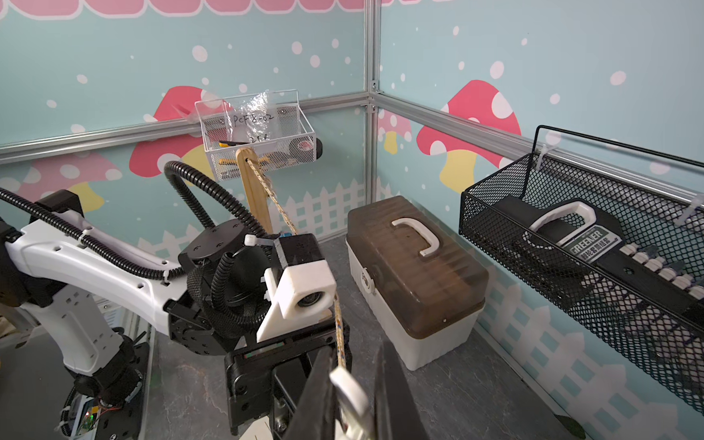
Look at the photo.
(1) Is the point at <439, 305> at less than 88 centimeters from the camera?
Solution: yep
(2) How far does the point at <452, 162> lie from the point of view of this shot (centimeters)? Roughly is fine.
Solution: 65 centimeters
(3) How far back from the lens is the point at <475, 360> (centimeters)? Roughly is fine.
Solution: 60 centimeters
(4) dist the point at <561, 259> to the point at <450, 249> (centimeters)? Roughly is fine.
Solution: 25 centimeters
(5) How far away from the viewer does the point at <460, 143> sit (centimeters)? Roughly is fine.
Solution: 61 centimeters
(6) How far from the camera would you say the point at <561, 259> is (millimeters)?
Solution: 318 millimeters
